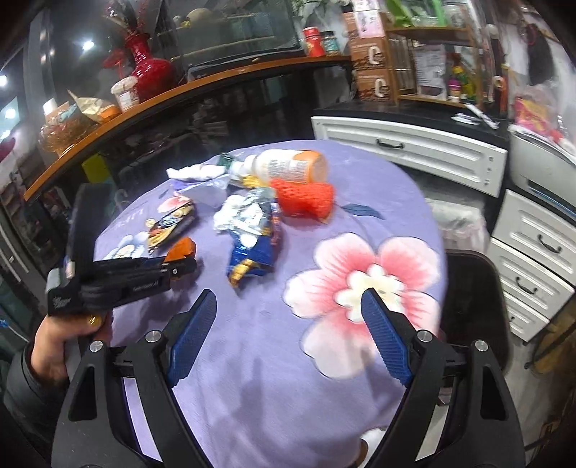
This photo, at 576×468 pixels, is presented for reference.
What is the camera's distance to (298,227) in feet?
0.926

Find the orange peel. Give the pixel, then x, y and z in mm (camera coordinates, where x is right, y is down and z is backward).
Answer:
[182, 248], at (-126, 19, -241)

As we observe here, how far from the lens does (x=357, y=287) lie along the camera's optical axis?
0.194m

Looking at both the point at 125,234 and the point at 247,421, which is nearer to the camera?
the point at 247,421

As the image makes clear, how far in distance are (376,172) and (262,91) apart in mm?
1907

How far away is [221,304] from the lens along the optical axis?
212 mm

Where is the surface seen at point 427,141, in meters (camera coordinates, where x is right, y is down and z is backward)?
(0.419, -0.275, -0.530)

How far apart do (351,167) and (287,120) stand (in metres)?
1.336

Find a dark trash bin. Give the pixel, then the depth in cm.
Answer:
[472,288], 36.6 cm

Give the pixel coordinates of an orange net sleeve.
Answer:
[302, 196]

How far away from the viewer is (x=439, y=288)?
6.48 inches

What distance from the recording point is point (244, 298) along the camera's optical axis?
0.211 meters

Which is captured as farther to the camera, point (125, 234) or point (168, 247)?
point (125, 234)

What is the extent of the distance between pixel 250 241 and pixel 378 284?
4.92 inches

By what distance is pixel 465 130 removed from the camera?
1.354 ft

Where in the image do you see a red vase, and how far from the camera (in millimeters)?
(151, 72), 609 millimeters

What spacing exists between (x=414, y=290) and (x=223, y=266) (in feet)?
0.687

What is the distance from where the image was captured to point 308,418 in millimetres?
112

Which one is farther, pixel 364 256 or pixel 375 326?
pixel 364 256

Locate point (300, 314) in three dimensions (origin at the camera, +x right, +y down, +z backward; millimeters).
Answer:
(11, 72, -185)

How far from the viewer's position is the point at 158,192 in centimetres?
56.0
